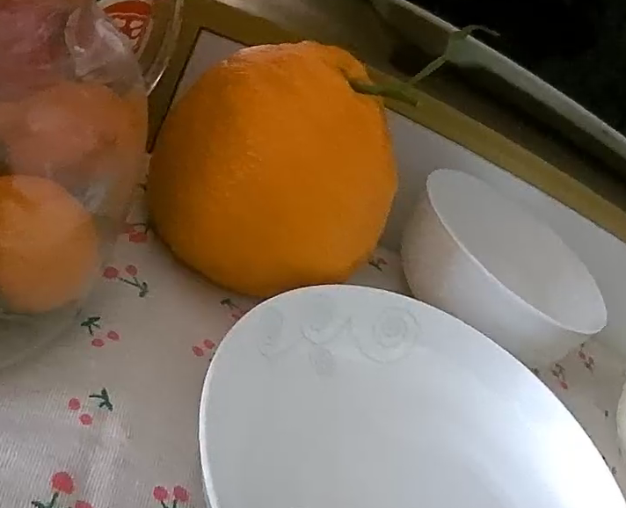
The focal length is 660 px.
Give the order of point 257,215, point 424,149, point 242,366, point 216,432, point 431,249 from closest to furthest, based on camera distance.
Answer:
point 216,432 → point 242,366 → point 257,215 → point 431,249 → point 424,149

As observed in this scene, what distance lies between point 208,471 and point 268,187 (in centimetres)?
10.2

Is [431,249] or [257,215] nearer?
[257,215]

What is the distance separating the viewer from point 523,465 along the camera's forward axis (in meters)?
0.228

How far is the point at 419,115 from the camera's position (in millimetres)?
332

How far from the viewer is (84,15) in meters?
0.154

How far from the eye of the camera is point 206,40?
307mm

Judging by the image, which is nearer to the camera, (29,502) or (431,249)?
(29,502)

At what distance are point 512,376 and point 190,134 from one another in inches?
5.88

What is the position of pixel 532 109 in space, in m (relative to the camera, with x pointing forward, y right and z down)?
(0.371, 0.131, -0.090)

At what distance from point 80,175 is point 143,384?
0.067 m

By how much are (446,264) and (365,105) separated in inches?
3.31

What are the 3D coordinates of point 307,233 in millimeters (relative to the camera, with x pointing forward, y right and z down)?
(227, -2, -7)

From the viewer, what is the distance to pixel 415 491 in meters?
0.205

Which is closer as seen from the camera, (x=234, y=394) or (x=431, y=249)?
(x=234, y=394)

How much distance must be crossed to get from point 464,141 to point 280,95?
15.3 cm

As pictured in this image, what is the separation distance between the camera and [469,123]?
33.5cm

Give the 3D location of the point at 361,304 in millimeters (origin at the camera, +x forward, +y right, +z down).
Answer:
(233, 17, 18)

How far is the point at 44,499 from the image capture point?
0.146 m

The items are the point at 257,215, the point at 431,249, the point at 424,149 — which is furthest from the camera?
the point at 424,149

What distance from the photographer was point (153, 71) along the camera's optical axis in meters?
0.251

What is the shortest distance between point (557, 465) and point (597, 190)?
19.8 centimetres

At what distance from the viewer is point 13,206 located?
6.33 inches
